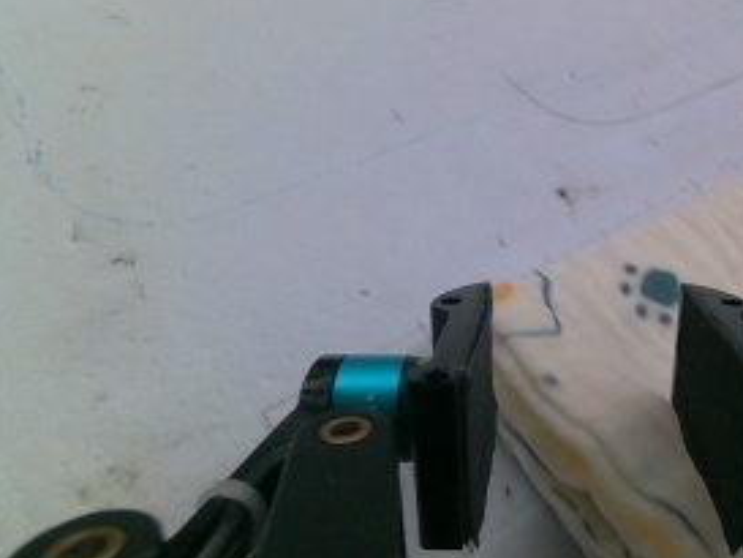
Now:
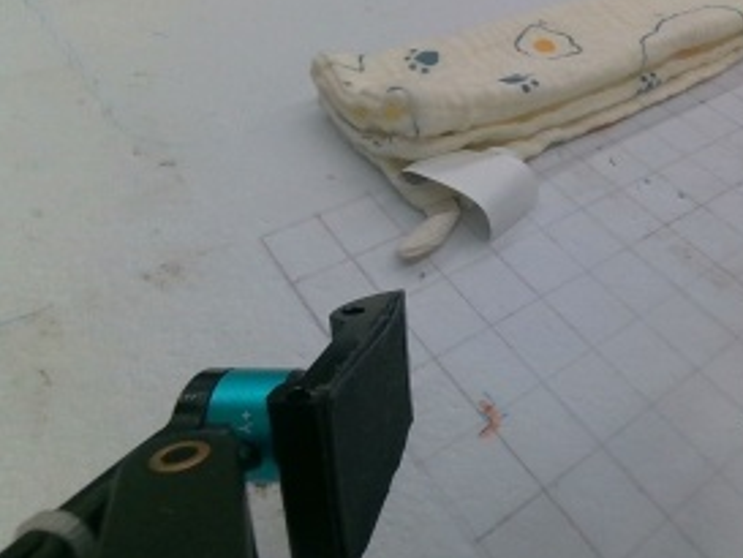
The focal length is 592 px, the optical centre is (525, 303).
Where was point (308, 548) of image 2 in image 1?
on the gripper
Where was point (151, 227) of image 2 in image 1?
[93, 387]
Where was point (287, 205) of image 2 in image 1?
[300, 345]
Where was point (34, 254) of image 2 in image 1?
out of view
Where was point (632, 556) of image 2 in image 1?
out of view
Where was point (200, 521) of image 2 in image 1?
on the gripper
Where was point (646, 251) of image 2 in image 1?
out of view
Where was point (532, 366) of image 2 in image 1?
out of view
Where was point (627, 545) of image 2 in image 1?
out of view
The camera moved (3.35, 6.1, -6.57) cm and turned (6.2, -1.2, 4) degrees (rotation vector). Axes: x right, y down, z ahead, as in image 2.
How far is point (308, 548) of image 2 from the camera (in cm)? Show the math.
Same point in image 1: it moves with the camera, so can't triangulate
Estimated depth ≈ 6.7 cm
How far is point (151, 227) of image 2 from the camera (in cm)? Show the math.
Same point in image 1: (93, 387)
Lens distortion: small
Without the rotation = (93, 387) rotated by (-6.2, 1.2, -4) degrees = (111, 482)
Disparity in y = 482 - 227 = 255 px
Pixels from centre = 482 - 303 = 179 px
Depth = (focal length · move down - pixels from centre · move ahead) / disparity = (592 · 6.1 - 179 · (-6.57)) / 255 = (3611.2 - (-1176.03)) / 255 = 4787.23 / 255 = 18.8 cm
